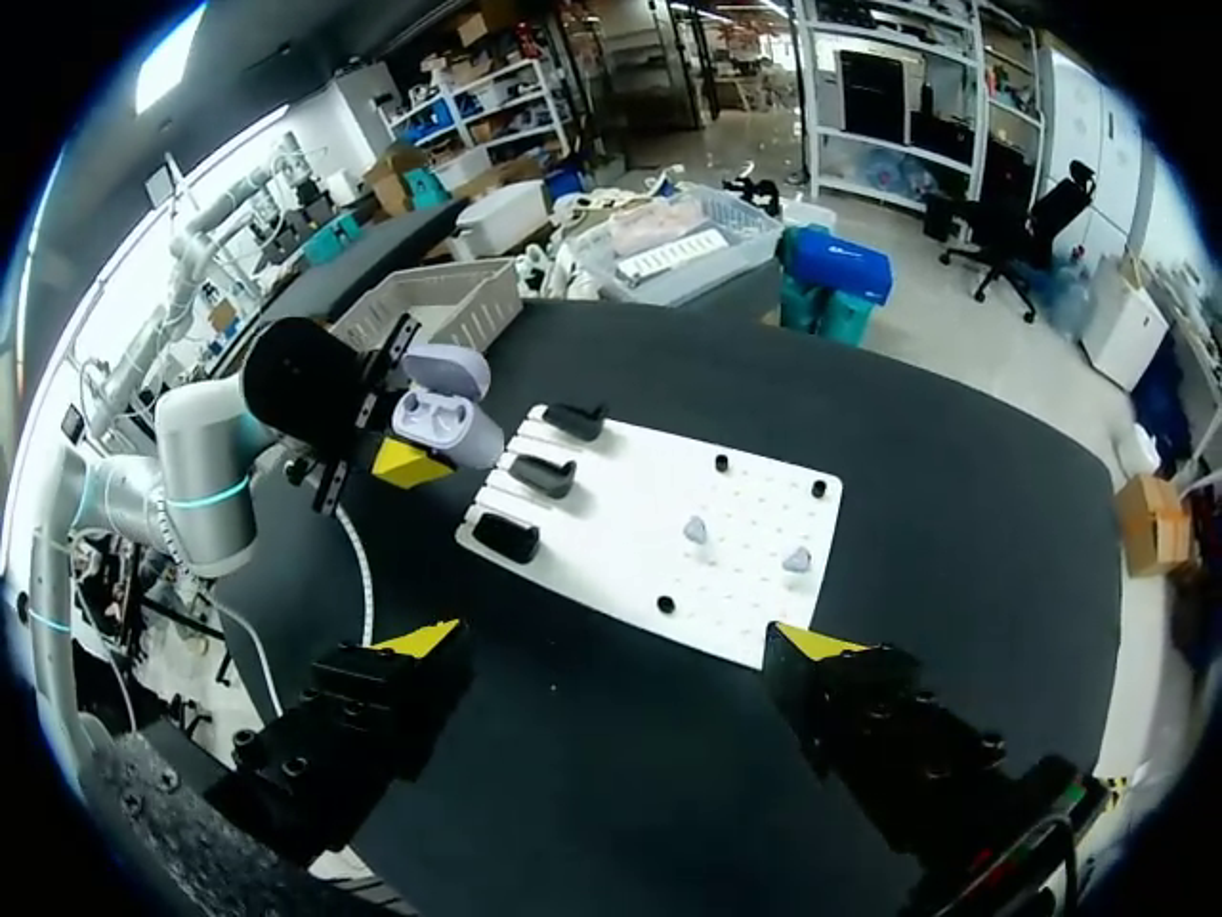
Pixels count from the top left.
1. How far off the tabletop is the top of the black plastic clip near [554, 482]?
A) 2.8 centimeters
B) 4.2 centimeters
B)
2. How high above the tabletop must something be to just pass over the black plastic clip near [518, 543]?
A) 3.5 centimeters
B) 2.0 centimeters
A)
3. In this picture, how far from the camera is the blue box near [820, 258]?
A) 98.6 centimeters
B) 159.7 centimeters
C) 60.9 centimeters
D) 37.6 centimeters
A)
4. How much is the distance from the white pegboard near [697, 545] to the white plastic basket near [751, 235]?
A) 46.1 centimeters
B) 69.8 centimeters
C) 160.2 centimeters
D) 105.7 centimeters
B)
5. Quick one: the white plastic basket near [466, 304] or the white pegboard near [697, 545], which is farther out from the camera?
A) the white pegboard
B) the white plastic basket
B)
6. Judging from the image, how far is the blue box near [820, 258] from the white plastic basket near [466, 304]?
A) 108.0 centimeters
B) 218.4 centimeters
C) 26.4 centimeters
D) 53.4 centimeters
A)
